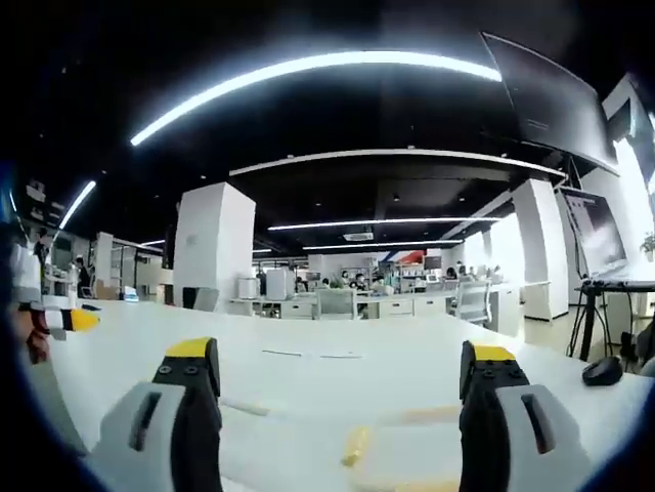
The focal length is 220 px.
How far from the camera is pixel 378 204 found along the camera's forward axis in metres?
4.675

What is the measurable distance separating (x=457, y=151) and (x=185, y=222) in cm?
470.7

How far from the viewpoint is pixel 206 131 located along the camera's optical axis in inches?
88.15

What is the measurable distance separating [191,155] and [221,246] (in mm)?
1594

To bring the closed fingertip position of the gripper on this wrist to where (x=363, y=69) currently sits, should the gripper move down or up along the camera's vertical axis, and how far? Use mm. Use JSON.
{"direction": "up", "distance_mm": 1915}

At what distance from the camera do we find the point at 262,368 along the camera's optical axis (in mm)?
429

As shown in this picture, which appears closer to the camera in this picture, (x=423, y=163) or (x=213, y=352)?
(x=213, y=352)

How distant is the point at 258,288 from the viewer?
299.8 cm

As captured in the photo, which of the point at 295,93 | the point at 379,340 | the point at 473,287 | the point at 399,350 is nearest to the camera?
the point at 399,350

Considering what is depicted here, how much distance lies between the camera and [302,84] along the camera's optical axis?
1827 mm

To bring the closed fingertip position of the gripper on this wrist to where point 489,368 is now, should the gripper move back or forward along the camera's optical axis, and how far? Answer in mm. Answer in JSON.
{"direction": "back", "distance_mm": 61}

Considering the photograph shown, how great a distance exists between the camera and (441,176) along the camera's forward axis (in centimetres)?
351.5

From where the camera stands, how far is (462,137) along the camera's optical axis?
2475mm

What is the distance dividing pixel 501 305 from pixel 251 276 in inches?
161.63

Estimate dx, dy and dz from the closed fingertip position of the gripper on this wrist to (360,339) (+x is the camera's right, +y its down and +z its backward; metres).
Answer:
(0.063, 0.263, -0.591)

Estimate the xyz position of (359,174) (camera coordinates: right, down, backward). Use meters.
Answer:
(0.345, -1.300, -3.583)

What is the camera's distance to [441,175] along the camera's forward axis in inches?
136.57

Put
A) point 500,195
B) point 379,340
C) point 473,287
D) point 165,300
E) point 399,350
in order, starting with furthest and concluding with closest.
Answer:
1. point 500,195
2. point 165,300
3. point 473,287
4. point 379,340
5. point 399,350

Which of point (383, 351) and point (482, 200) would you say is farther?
point (482, 200)

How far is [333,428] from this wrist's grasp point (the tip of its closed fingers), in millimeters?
205

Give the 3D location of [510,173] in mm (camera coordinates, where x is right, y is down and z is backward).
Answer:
(3308, -1477, -3034)

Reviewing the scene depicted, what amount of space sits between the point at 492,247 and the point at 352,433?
6.209 metres

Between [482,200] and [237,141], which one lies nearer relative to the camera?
[237,141]

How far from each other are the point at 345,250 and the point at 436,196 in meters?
2.642

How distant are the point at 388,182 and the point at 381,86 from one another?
6.942ft

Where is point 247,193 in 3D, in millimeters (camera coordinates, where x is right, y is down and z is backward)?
(-1861, -1137, -3960)

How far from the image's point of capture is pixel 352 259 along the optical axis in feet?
17.782
